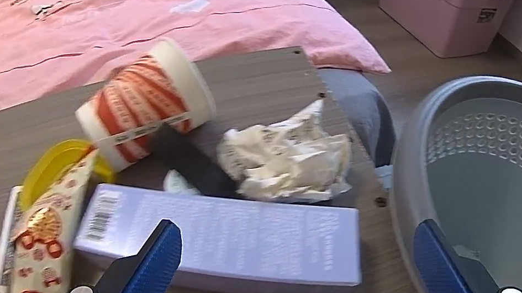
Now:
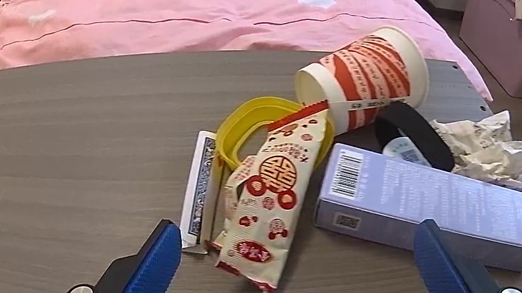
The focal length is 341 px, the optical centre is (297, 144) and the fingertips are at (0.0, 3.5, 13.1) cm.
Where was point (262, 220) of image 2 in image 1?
[35, 270]
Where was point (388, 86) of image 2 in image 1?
[154, 109]
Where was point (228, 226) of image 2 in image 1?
[12, 278]
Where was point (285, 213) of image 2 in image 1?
[55, 261]
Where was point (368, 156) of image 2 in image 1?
[126, 194]
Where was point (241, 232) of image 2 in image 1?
[22, 282]
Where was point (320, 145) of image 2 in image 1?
[84, 190]
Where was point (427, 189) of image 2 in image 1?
[181, 223]
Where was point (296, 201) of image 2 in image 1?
[63, 249]
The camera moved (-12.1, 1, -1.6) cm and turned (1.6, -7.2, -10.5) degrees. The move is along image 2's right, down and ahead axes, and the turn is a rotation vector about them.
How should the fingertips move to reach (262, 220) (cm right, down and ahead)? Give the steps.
Same point in image 1: (35, 270)
Lens distortion: too large to triangulate
Estimated depth: about 17.2 cm
Right of the camera = (x - centre x) * depth / focal length = (262 - 297) * 17.2 / 341 = -1.8 cm
Down from the camera = (y - centre y) * depth / focal length = (220 - 144) * 17.2 / 341 = 3.8 cm
Offset = (right, down, depth) - fingertips = (-1.8, 3.8, 17.2) - (0.0, 3.5, 13.1) = (-1.8, 0.3, 4.1) cm
Between the fingers? no
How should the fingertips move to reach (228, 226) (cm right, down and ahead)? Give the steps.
Same point in image 1: (12, 278)
Lens distortion: too large to triangulate
Estimated depth: about 17.7 cm
Right of the camera: about -3.7 cm
Down from the camera: about 4.4 cm
Offset = (right, down, depth) - fingertips = (-3.7, 4.4, 17.7) - (0.0, 3.5, 13.1) = (-3.7, 0.9, 4.6) cm
Between the fingers? no
